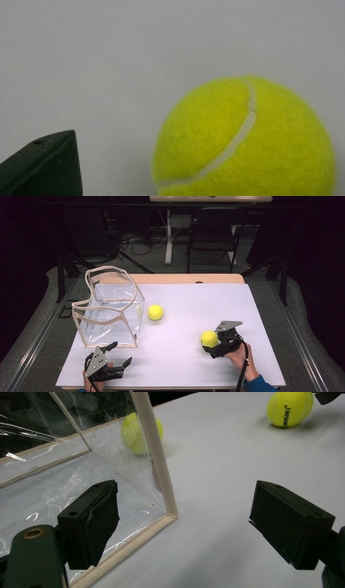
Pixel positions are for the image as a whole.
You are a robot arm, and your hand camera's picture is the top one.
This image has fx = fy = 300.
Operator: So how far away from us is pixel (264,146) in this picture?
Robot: 8.1 centimetres
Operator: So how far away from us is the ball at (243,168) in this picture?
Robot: 7.9 centimetres
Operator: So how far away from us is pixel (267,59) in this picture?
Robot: 17.7 centimetres
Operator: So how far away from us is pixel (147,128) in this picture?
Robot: 15.9 centimetres
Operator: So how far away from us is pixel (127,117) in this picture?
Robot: 16.4 centimetres
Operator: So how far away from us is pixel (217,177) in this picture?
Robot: 8.1 centimetres
